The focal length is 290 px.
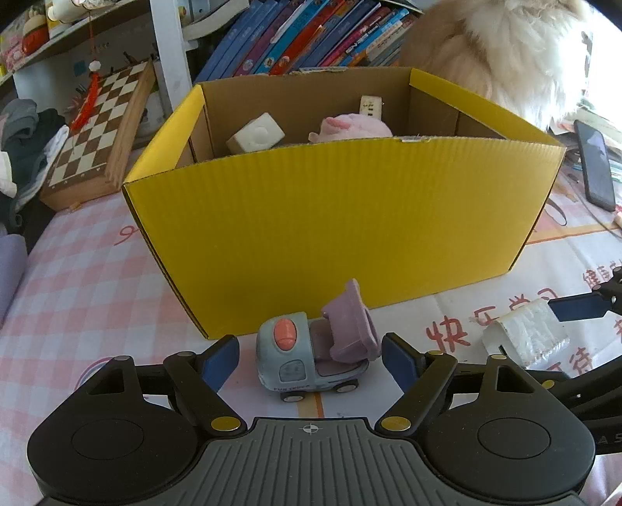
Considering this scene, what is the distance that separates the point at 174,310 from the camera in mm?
194

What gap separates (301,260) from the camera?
0.447 ft

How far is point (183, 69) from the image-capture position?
1.150 feet

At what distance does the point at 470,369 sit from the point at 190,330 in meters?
0.17

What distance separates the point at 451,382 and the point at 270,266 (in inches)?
3.64

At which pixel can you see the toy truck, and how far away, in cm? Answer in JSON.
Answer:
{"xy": [315, 352], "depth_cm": 13.5}

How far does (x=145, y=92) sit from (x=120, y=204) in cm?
24.3

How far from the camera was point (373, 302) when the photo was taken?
180mm

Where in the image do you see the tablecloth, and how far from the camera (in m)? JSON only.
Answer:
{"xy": [77, 272], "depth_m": 0.224}

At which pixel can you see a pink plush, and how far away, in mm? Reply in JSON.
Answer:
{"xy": [350, 126], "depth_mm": 179}

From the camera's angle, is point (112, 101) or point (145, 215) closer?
point (145, 215)

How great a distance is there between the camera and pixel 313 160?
100 millimetres

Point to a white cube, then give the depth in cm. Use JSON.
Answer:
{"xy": [256, 136], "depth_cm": 23.3}

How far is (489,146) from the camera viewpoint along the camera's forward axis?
0.11 metres

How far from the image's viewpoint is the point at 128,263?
22.9 cm

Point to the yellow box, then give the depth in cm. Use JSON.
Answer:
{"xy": [342, 218], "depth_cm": 12.2}

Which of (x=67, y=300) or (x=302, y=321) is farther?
(x=67, y=300)

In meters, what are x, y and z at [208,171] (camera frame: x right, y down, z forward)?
(-0.037, -0.035, 0.095)

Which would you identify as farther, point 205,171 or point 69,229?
point 69,229

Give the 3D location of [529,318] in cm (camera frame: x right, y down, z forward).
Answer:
(13.6, 3.1, 14.4)

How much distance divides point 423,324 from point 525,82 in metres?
0.29

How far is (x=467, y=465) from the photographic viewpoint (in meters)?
0.04
